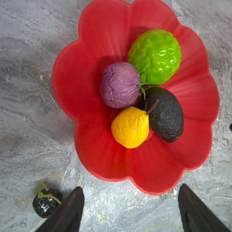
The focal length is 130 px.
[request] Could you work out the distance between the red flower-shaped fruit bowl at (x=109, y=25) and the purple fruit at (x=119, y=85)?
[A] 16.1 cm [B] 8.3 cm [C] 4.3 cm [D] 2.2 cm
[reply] [B]
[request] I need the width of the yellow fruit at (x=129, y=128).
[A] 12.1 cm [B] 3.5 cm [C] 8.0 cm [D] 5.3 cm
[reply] [D]
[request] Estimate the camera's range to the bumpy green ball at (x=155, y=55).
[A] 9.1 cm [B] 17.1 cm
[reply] [B]
